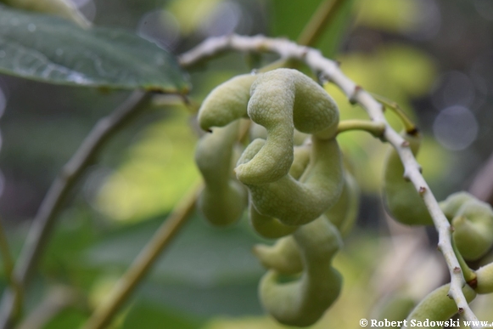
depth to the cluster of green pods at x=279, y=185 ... 42.4 centimetres
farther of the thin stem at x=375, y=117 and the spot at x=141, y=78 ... the spot at x=141, y=78
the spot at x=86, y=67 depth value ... 54.0 centimetres
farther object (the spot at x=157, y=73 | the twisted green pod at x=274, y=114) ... the spot at x=157, y=73
